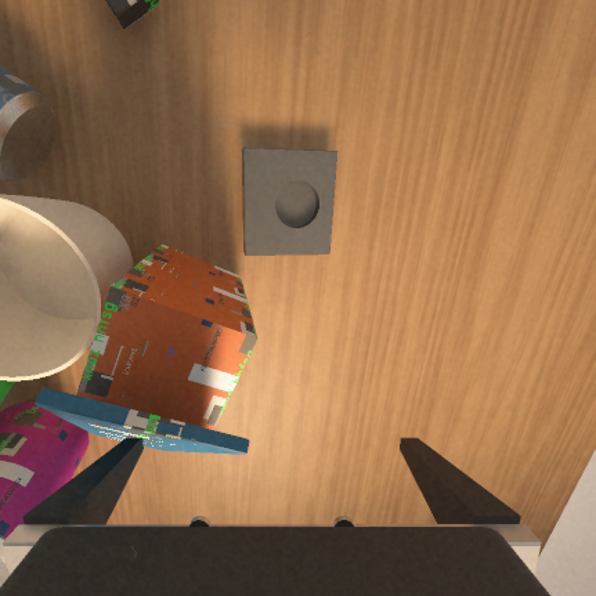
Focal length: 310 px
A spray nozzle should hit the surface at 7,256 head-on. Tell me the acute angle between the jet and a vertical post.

approx. 1 deg

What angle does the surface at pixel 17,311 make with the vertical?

approx. 3 deg

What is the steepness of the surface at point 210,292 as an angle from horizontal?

approx. 90 deg

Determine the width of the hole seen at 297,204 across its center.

approx. 3.2 cm

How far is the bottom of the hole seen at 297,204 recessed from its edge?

approx. 0.9 cm

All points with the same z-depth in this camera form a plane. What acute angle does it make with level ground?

approx. 22 deg

